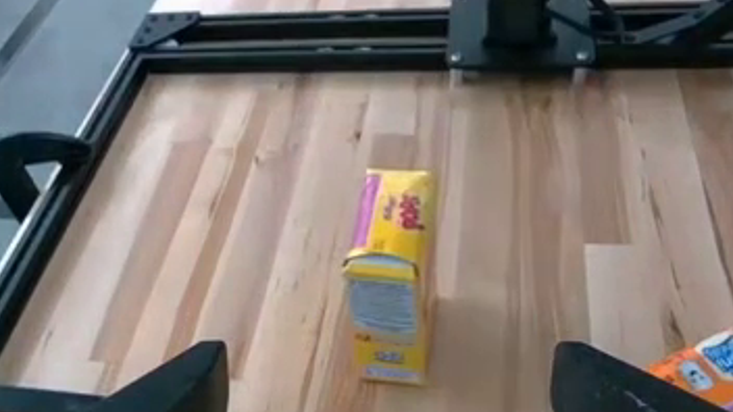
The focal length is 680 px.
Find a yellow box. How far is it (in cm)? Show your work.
Pixel: (386, 265)
Edge pixels: (344, 274), (427, 278)
Apparent size = sqrt((427 - 344)^2 + (278 - 274)^2) = 83 px
Physical size: about 4.2 cm
Distance from the camera = focal length * physical size / apparent size = 680 * 4.2 / 83 = 34.4 cm
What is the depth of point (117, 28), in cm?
247.6
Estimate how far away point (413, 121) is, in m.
0.59
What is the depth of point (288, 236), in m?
0.52
